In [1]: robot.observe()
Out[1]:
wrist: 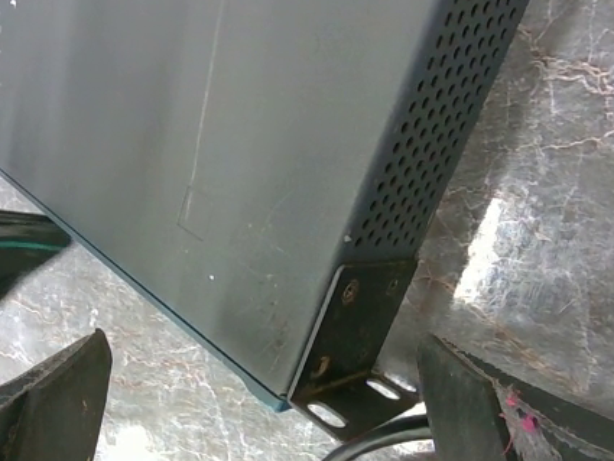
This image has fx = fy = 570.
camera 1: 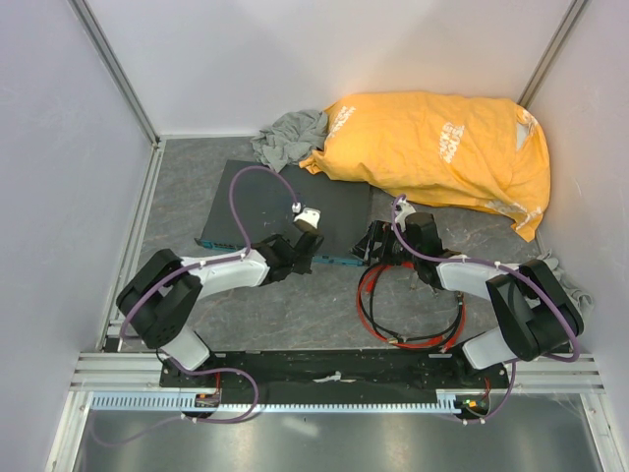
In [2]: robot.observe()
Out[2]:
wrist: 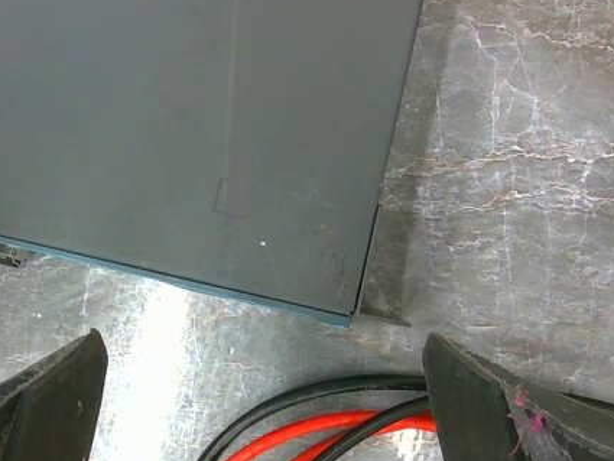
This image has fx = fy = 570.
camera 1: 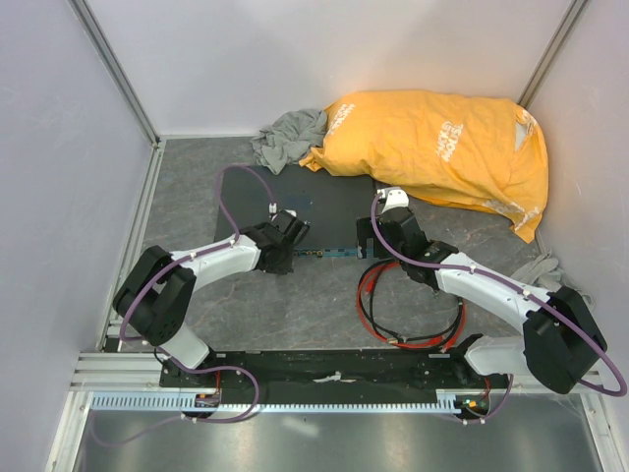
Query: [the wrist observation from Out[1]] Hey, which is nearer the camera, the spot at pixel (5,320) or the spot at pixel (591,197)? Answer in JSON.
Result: {"result": "spot at pixel (591,197)"}
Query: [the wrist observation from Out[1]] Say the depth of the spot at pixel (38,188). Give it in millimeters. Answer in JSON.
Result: {"result_mm": 228}
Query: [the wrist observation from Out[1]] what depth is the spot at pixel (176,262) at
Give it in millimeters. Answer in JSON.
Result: {"result_mm": 176}
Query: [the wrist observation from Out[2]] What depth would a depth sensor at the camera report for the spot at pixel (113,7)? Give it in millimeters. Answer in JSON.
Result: {"result_mm": 224}
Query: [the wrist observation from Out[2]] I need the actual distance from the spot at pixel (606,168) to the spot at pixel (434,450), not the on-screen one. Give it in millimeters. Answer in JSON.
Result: {"result_mm": 138}
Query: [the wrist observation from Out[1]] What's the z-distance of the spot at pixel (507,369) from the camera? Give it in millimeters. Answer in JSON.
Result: {"result_mm": 158}
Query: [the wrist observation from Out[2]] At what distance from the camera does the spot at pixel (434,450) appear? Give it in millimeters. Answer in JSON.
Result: {"result_mm": 235}
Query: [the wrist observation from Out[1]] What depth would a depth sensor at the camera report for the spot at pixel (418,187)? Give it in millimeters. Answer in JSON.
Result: {"result_mm": 156}
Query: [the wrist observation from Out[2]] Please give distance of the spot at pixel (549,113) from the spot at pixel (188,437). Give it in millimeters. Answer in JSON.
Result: {"result_mm": 210}
